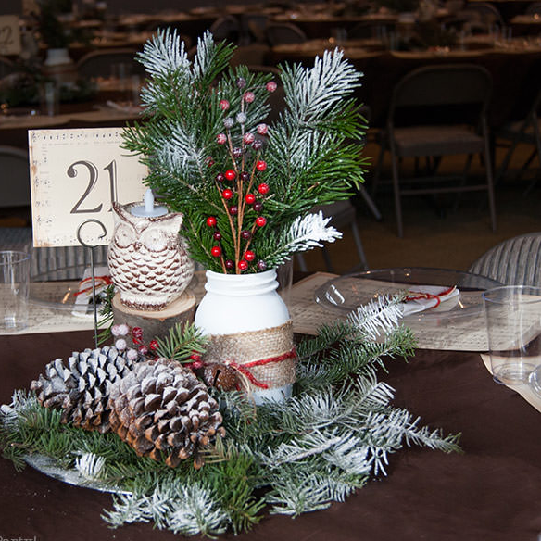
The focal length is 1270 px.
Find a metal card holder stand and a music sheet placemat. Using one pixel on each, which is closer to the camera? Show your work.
Metal card holder stand: pixel (92, 268), depth ≈ 167.8 cm
Music sheet placemat: pixel (422, 330), depth ≈ 190.3 cm
Depths: 167.8 < 190.3
Closer: metal card holder stand
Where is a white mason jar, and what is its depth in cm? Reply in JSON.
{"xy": [248, 326], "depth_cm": 152.2}
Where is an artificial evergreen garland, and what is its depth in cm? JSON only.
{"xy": [255, 439], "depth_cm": 144.8}
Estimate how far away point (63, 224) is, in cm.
183.4
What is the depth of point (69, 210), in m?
1.831
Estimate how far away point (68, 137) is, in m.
1.809
